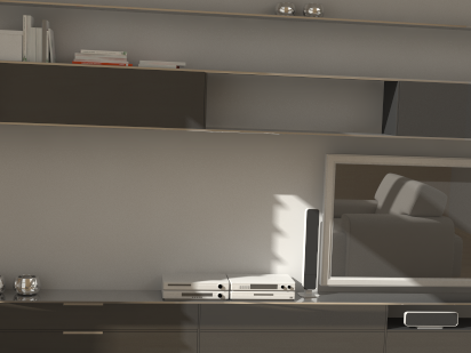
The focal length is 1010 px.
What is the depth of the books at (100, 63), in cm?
518.4
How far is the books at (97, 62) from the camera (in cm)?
518.2
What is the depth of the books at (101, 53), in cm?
518.5
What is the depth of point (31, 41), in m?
5.128
